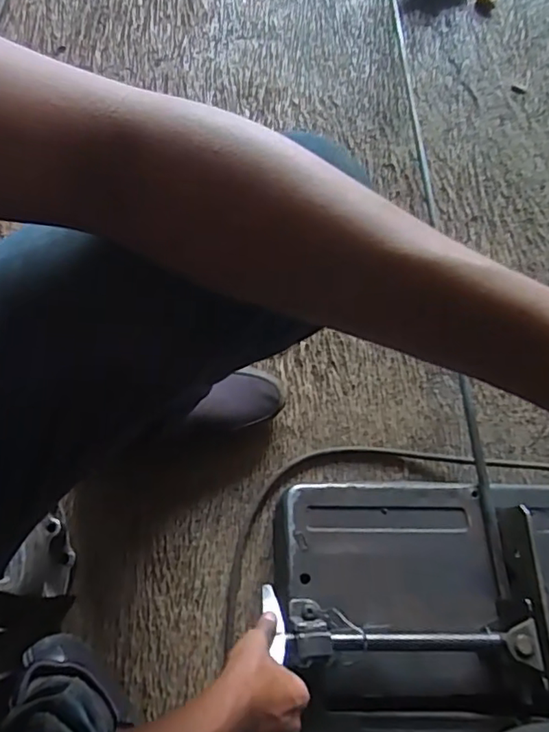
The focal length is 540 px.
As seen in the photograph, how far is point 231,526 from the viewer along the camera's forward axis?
0.70 m

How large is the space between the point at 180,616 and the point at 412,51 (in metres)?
1.05

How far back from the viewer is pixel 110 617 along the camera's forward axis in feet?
2.11

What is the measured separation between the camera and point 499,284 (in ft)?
0.68

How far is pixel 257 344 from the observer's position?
0.37 meters

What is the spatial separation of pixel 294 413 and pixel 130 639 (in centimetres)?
34.7

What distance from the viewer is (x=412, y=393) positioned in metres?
0.80

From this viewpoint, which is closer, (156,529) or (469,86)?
(156,529)

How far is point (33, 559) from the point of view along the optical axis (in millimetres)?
596

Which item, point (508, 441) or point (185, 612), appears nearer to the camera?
point (185, 612)

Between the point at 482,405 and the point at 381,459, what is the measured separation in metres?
0.17

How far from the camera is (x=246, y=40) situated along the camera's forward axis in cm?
101.7

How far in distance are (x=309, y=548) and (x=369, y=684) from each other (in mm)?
145

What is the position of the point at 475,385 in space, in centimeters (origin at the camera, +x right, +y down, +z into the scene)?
(28.6, 2.7, 80.6)

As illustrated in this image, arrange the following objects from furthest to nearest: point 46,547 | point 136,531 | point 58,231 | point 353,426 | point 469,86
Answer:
point 469,86, point 353,426, point 136,531, point 46,547, point 58,231

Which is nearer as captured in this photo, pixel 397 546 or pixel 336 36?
pixel 397 546

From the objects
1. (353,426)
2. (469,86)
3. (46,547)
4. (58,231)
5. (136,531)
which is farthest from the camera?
(469,86)

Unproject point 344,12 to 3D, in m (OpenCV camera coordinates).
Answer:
(0.139, -0.714, 1.066)

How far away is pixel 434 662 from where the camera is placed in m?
0.60

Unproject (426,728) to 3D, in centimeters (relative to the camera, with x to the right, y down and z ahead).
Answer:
(15.2, 37.0, 58.6)

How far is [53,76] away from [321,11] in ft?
3.42

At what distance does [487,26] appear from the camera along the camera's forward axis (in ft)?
3.52

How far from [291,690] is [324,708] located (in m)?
0.12
